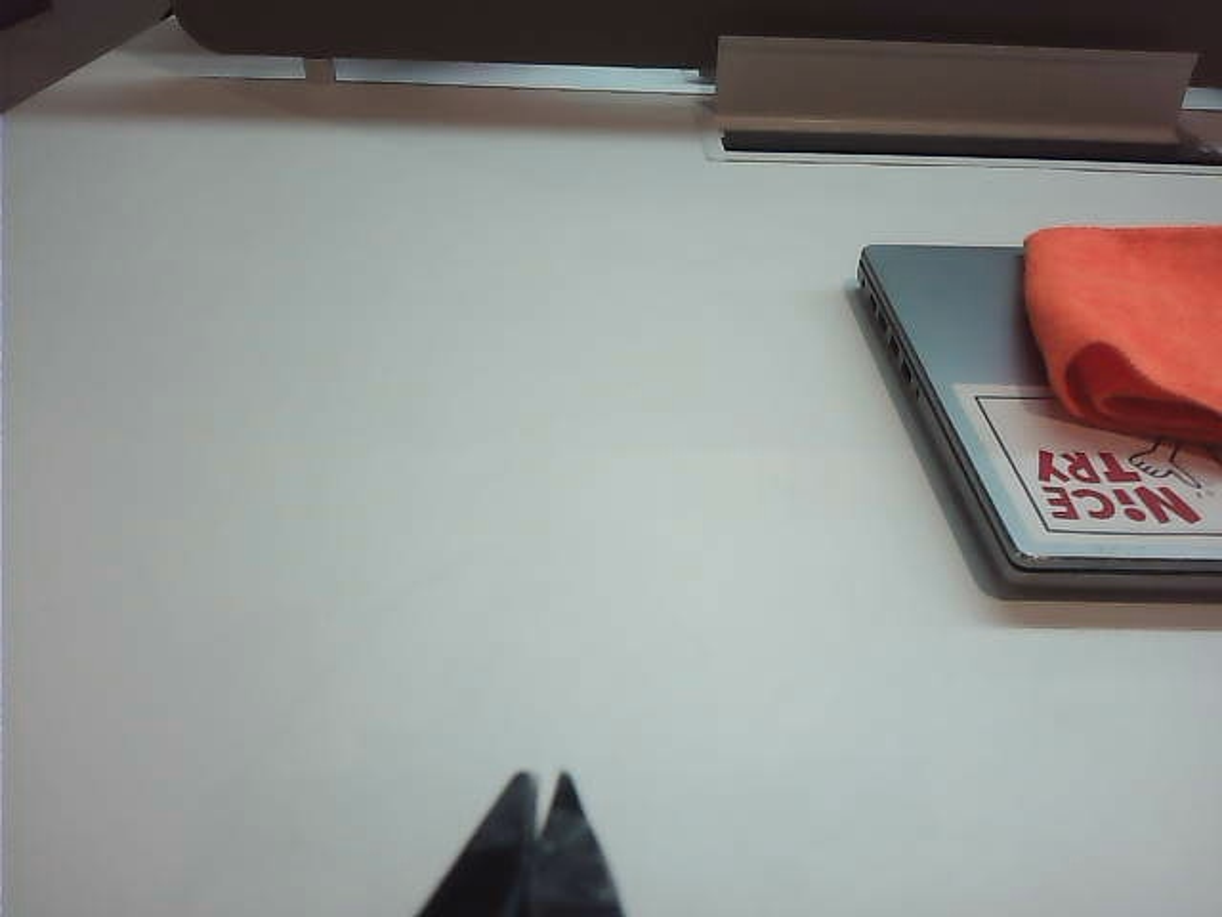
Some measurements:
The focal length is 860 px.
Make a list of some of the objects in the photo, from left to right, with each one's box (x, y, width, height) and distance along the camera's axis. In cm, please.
gray laptop: [859, 245, 363, 355]; 28.9 cm
orange cloth: [1025, 225, 197, 218]; 34.3 cm

